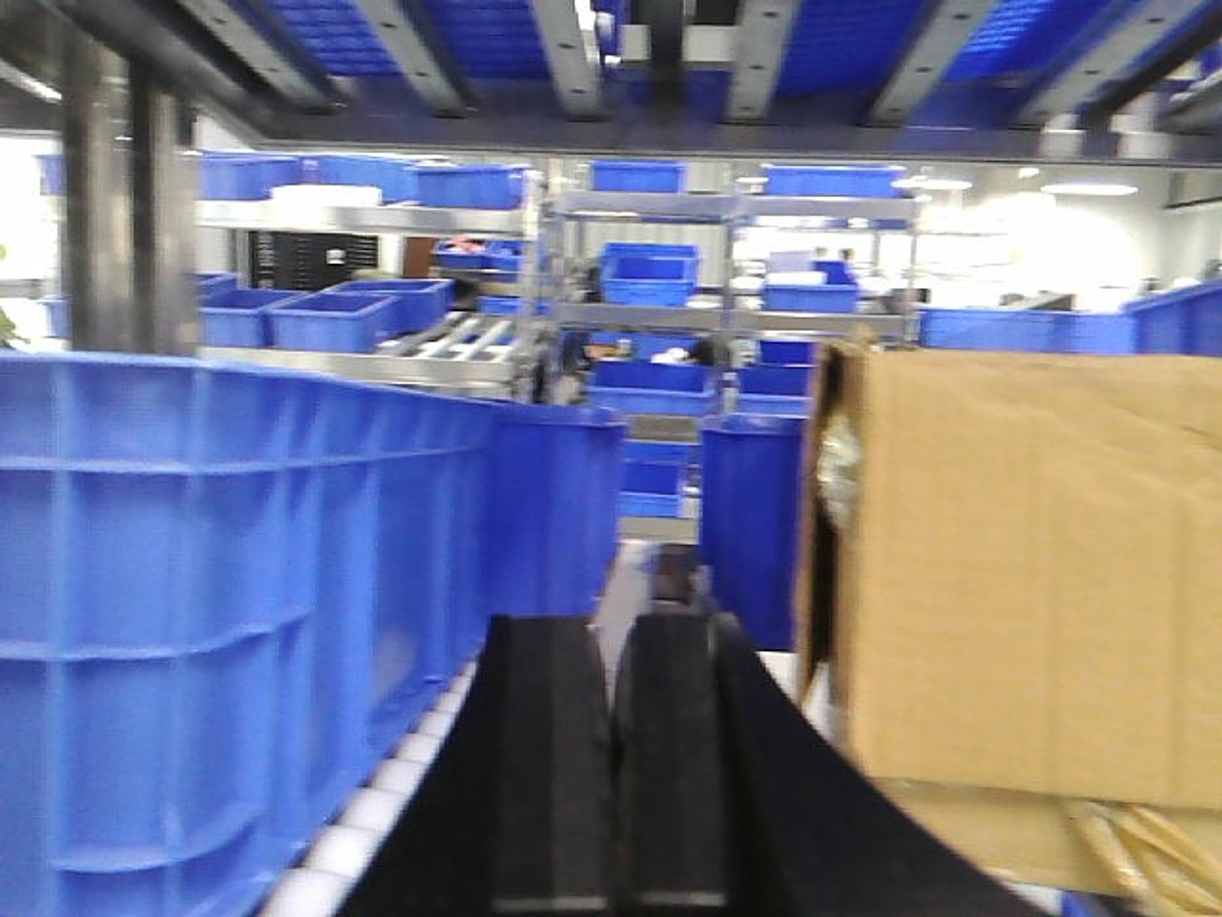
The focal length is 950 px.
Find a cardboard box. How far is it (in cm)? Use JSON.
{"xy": [1022, 595], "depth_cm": 35.3}
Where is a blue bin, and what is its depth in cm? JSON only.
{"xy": [212, 612], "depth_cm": 28.2}
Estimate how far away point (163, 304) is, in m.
0.97
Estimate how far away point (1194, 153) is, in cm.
102.3
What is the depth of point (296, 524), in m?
0.33
